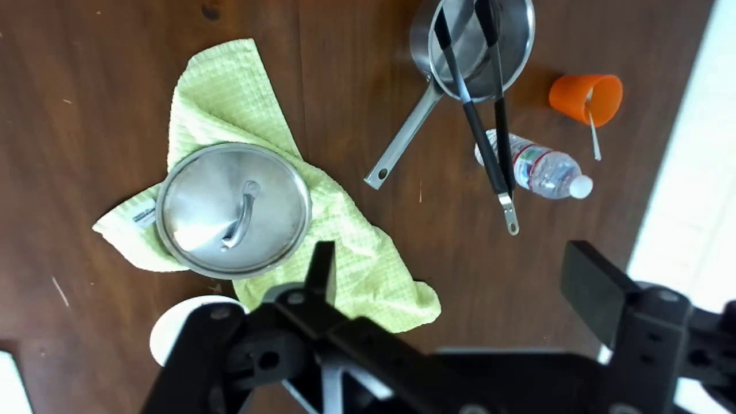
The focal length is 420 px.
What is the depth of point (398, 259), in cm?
67.8
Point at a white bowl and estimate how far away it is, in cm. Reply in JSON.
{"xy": [167, 328], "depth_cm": 57.4}
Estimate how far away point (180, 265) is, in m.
0.549
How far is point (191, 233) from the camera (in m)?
0.536
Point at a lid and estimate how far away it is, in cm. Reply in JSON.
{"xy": [233, 203], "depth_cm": 53.7}
